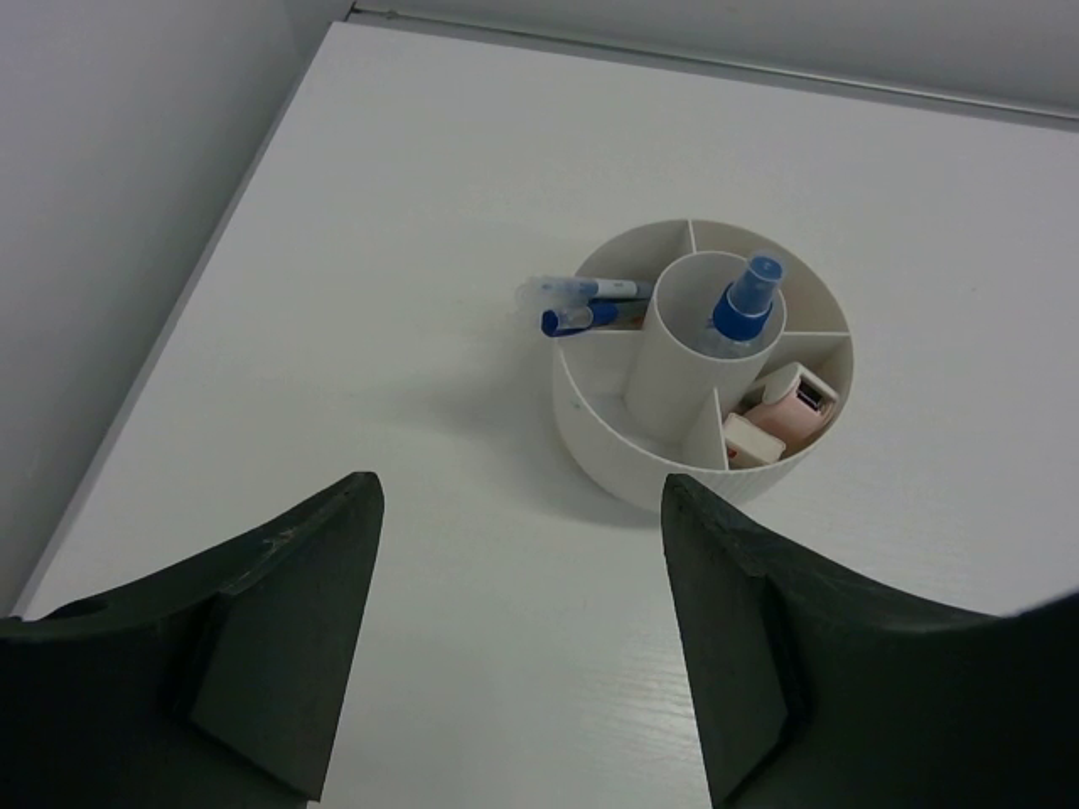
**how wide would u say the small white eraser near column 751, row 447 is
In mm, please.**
27 mm.

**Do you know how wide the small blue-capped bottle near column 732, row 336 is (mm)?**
21 mm.

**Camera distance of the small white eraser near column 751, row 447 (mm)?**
310 mm.

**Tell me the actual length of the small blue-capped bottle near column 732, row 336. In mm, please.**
50 mm.

